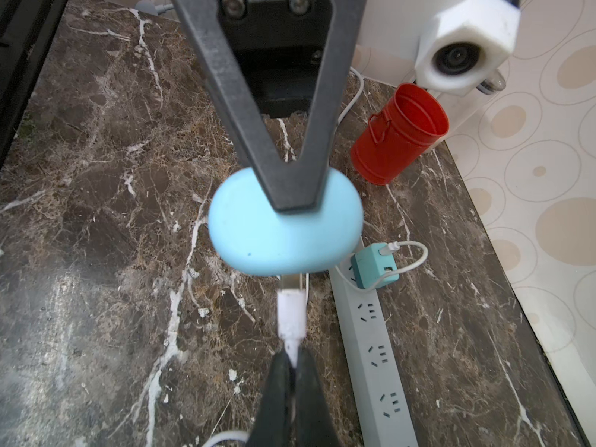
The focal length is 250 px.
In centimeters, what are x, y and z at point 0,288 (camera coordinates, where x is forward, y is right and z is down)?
(20.4, -25.0, 5.1)

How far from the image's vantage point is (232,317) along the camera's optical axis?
26.2 centimetres

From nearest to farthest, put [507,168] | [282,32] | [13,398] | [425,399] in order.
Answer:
[282,32], [13,398], [425,399], [507,168]

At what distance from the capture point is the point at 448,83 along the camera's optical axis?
12.8 centimetres

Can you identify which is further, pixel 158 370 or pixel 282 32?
pixel 158 370

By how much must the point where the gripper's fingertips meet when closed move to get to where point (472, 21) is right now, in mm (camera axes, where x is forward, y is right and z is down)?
(6, 72, -126)

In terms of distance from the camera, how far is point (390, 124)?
13.70 inches

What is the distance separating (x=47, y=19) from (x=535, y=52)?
787 mm

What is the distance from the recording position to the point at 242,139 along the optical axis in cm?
8.2

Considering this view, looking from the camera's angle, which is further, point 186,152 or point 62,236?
point 186,152

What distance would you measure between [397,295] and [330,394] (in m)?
0.16

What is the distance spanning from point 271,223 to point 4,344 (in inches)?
10.31

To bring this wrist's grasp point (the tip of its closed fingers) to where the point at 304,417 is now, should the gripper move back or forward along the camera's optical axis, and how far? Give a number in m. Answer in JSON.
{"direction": "back", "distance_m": 0.032}

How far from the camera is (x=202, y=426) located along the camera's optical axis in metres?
0.22

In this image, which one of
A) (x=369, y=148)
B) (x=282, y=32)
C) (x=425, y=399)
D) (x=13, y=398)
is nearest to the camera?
(x=282, y=32)

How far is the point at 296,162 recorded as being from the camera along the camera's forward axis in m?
0.08

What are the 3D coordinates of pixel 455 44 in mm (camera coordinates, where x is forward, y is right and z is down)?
(113, 70, -74)

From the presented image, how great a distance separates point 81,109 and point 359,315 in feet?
1.30

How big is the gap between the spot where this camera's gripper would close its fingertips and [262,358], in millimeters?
183

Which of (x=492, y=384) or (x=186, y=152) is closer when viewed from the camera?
(x=186, y=152)

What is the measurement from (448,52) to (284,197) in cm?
10.5

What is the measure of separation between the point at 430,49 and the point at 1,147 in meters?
0.38

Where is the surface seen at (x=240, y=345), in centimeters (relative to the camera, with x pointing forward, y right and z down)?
(25.4, -5.9, 11.6)

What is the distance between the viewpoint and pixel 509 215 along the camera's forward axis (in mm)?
504

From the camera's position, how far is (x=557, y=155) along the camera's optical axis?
0.45 m

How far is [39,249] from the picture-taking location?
0.22 meters

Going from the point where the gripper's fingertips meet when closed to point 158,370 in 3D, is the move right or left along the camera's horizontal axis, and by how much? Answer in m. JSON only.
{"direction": "left", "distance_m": 0.123}
